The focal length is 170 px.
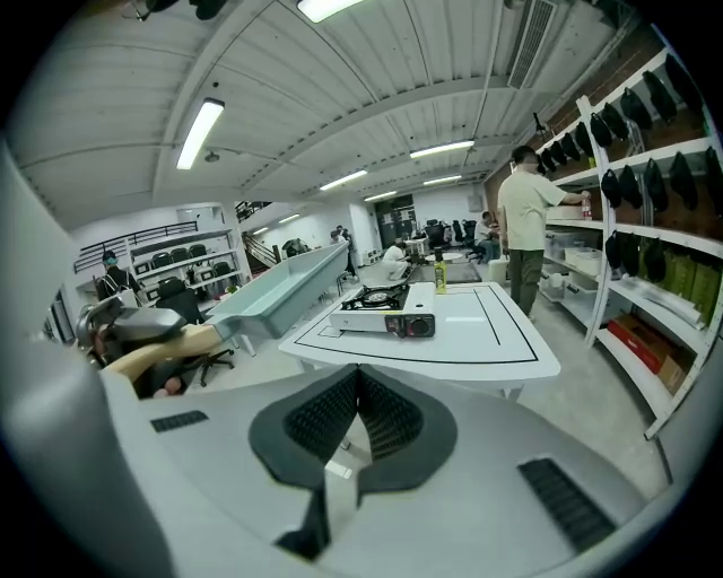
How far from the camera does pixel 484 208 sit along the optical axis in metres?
4.67

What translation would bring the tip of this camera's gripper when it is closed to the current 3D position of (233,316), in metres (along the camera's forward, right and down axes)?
(0.038, -0.121, -0.020)

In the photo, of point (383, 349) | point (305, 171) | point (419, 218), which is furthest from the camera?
point (419, 218)

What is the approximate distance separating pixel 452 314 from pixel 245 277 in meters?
3.97

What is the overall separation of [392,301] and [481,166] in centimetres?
599.4

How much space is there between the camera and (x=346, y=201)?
16.426 ft

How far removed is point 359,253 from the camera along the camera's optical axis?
5445 mm

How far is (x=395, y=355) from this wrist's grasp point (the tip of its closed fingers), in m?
0.36

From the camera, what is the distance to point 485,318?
469mm

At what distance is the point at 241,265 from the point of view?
3.21 metres

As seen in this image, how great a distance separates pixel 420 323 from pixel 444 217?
5.77m

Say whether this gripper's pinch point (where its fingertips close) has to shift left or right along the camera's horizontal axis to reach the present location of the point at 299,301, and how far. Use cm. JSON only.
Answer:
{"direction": "left", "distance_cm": 5.8}

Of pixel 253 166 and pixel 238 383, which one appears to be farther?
pixel 253 166

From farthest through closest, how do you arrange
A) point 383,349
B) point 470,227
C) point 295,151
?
point 470,227
point 295,151
point 383,349

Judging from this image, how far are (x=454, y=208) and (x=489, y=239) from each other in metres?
2.00

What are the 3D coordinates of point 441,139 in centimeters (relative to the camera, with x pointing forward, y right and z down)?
(274.5, 166.0, -304.0)

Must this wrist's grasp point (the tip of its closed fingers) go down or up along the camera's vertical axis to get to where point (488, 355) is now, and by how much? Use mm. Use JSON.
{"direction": "down", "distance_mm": 117}

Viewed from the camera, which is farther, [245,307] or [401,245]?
[401,245]

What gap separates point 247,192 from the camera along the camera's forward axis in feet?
10.64

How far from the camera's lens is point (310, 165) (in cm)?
323.9

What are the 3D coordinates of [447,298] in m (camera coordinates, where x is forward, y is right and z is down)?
(0.678, 0.365, 0.063)

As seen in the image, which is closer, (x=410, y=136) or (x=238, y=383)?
(x=238, y=383)

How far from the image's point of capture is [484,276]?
9.914ft

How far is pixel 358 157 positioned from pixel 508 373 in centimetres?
437.1

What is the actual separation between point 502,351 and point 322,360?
47.8cm

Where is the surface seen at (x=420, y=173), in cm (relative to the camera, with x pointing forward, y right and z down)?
(465.4, 184.6, -348.5)

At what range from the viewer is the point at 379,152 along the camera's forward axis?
10.760 ft
